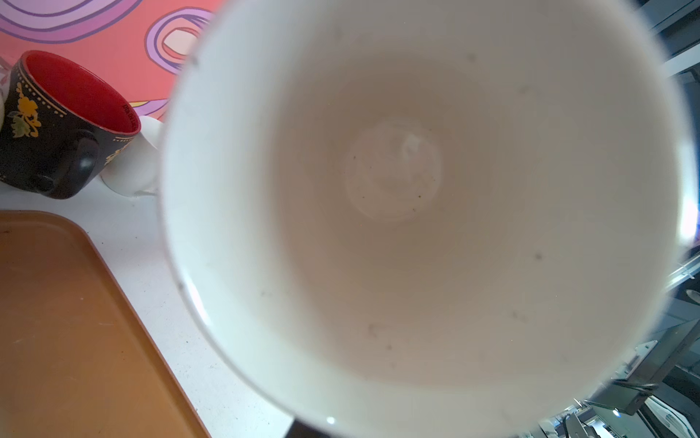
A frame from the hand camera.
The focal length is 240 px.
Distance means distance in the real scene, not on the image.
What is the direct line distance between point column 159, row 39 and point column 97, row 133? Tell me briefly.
Best guess: 315mm.
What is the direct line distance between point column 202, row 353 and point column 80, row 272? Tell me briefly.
Best guess: 164mm.
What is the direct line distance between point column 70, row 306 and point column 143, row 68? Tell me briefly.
Best guess: 448mm.
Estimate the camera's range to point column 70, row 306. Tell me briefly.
245mm.
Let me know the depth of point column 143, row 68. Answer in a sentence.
It's roughly 482mm from the lens.
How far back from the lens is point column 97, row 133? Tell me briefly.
Close to 267mm.
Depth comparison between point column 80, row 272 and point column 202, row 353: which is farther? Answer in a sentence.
That would be point column 202, row 353.
